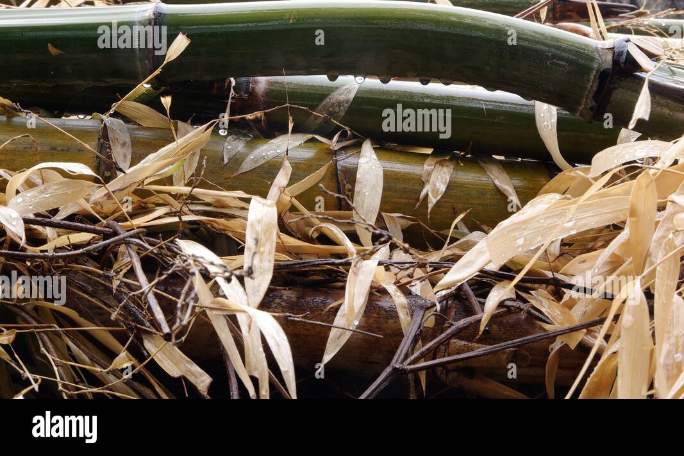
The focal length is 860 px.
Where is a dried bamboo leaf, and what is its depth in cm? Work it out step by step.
Pixel: (634, 347)
Opposite edges: (633, 397), (638, 280)
Apparent span = sqrt((638 - 633)^2 + (397 - 280)^2) = 117 px
Real span: about 9.9 cm
Depth = focal length * real span / apparent span = 860 * 9.9 / 117 = 72.8 cm
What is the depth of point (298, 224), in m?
0.907
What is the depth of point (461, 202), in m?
0.959
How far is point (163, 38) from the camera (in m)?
0.894
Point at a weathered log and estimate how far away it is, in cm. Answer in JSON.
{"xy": [391, 330], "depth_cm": 82.9}
